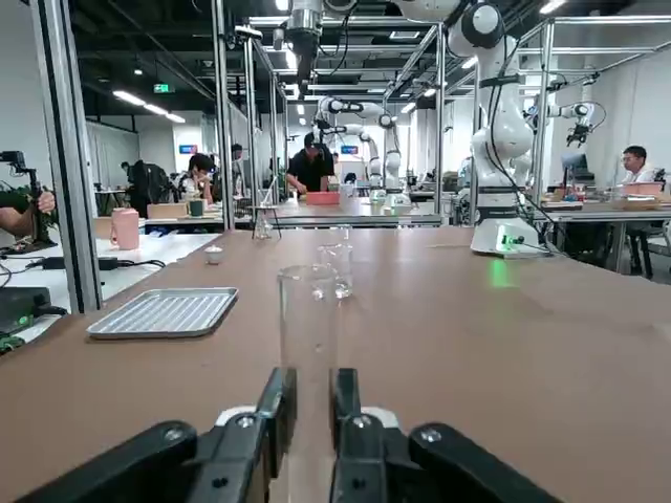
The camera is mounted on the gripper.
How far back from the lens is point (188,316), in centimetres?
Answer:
Approximately 70.7 cm.
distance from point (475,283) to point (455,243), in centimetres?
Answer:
Somewhere around 57.4 cm.
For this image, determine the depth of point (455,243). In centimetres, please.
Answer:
147.4 cm, roughly.
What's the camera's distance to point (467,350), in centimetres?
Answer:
About 56.5 cm.
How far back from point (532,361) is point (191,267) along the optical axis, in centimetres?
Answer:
Something like 61.0 cm.
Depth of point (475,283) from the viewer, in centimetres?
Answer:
Somewhere near 92.2 cm.
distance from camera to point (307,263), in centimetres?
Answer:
Looks like 115.6 cm.
